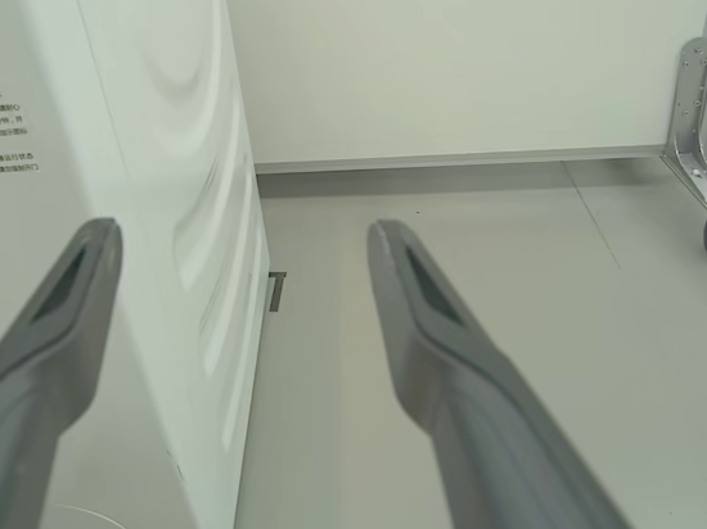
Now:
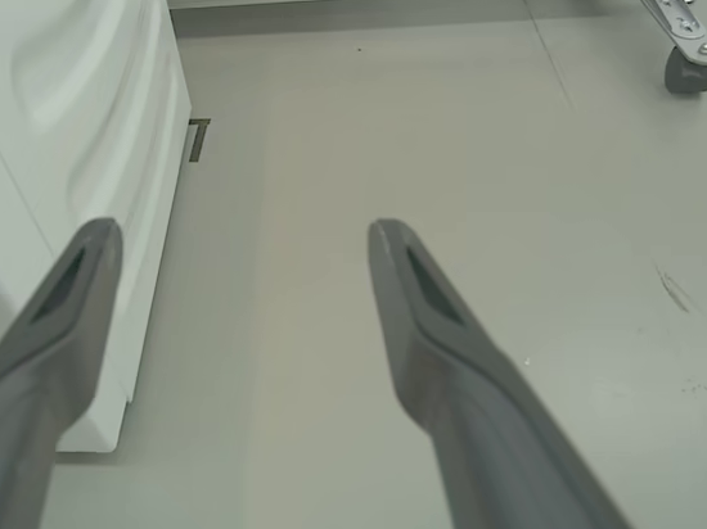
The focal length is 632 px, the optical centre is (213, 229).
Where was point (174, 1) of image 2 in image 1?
[260, 169]
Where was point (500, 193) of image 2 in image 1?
[562, 345]
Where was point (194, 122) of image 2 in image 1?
[273, 275]
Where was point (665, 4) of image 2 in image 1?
[696, 176]
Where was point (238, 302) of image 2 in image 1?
[324, 442]
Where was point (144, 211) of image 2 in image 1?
[241, 352]
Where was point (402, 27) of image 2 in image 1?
[456, 193]
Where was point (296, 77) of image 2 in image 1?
[362, 236]
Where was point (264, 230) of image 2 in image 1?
[343, 375]
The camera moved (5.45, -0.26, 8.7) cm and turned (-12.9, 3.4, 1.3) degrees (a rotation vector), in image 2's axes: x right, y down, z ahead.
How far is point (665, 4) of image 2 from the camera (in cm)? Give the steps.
In image 1: (696, 176)
Lens distortion: too large to triangulate
Depth ≈ 73.4 cm
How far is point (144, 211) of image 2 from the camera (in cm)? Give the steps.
In image 1: (241, 352)
Lens distortion: small
Without the rotation = (241, 352) rotated by (12.9, -3.4, -1.3) degrees = (204, 208)
Disparity in x = 204 − 144 = 60 px
Pixels from centre = 204 − 213 = -9 px
Depth = (focal length × move right − pixels from centre × move ahead) / disparity = (632 × 5.45 − (-9) × 8.7) / 60 = (3444.4 − (-78.3)) / 60 = 3522.7 / 60 = 58.7 cm
